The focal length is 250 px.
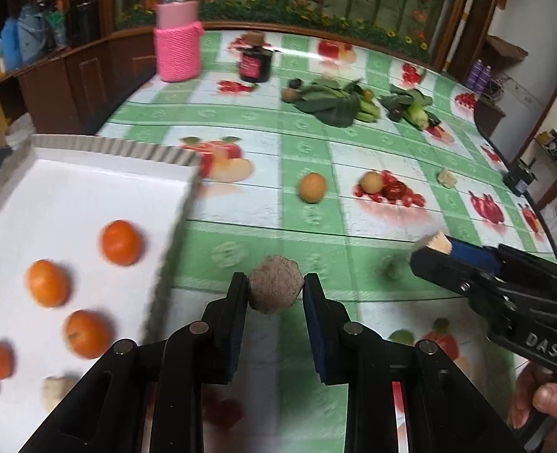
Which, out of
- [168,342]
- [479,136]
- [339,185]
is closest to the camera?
[168,342]

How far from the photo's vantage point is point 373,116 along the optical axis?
34.1 centimetres

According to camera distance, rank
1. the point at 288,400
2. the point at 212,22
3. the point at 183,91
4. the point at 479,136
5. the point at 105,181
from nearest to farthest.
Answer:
the point at 288,400 < the point at 105,181 < the point at 183,91 < the point at 479,136 < the point at 212,22

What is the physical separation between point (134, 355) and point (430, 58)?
166.0cm

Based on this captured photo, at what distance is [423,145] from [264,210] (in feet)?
0.995

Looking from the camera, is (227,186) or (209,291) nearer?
(209,291)

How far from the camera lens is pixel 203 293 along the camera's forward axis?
0.165 m

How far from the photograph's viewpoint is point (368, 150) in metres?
0.302

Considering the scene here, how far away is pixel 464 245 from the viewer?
5.58 inches

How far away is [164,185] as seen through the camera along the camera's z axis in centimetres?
21.2

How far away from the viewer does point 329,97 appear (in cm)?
32.7

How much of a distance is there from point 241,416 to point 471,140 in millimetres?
652

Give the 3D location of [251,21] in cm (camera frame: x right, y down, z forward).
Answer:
(-12.7, -97.8, 91.0)

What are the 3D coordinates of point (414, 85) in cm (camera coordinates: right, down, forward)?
(33.6, -34.1, 48.2)

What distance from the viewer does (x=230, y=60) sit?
0.442 m

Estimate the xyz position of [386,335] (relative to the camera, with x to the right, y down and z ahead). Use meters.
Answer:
(0.080, 0.081, 0.163)

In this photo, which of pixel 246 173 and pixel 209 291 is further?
pixel 246 173

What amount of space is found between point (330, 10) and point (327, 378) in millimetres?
1395

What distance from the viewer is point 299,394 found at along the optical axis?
13.3 cm

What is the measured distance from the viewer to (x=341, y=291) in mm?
183

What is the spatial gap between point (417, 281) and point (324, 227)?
3.86 inches

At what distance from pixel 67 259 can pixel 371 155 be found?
341mm

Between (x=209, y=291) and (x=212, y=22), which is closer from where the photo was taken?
(x=209, y=291)
